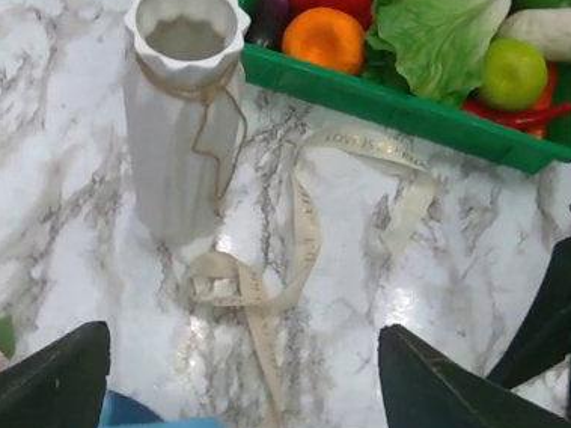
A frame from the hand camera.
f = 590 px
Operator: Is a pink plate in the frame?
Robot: No.
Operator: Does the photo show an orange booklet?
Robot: No.
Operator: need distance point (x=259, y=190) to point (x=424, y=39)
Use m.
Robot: 0.206
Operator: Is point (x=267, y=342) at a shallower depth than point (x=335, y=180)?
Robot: Yes.
